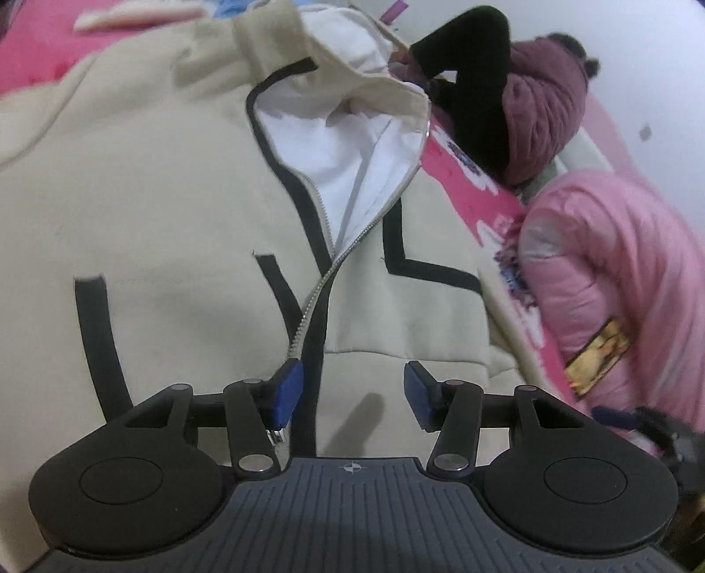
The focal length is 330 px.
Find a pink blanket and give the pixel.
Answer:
(467,190)

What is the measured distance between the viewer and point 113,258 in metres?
0.124

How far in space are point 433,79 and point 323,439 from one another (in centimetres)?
110.3

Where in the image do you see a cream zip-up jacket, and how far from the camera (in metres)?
(185, 212), 0.164 metres

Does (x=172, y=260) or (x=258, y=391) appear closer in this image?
(x=258, y=391)

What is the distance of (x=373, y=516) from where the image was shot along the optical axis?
0.047 metres

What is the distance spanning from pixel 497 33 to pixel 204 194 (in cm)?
91.3

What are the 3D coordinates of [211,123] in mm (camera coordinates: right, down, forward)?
(-110, -130, 214)

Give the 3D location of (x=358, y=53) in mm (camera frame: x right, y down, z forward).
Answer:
(5, -288, 323)

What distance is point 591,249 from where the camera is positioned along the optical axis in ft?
1.451

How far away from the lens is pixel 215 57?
199 millimetres

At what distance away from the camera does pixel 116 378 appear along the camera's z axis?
0.337 ft

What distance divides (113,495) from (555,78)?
115.1 cm

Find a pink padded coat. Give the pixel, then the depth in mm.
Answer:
[617, 273], 434 mm

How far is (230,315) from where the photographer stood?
6.05 inches

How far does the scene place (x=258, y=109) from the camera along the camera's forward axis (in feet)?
0.864

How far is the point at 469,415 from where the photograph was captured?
81mm

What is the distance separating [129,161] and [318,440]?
0.617ft

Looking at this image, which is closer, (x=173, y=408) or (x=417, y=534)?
(x=417, y=534)

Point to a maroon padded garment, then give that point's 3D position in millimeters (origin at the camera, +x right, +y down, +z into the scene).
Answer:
(547, 102), at (556, -547, 714)
